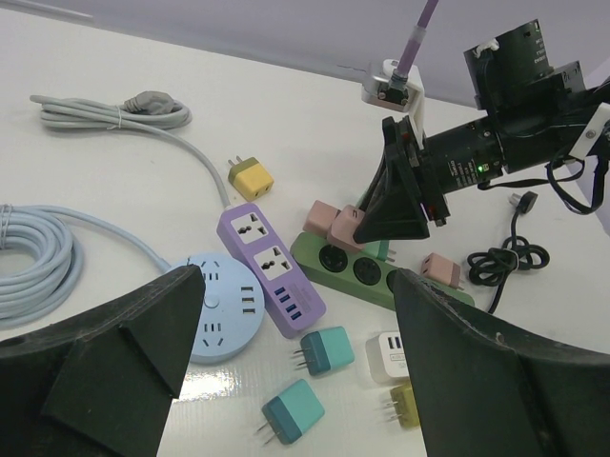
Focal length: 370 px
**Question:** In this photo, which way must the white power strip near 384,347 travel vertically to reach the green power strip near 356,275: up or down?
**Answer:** up

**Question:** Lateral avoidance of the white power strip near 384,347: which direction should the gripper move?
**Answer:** left

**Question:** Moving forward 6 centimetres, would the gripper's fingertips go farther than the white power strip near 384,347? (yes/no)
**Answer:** no

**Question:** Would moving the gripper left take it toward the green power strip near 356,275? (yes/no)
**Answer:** no

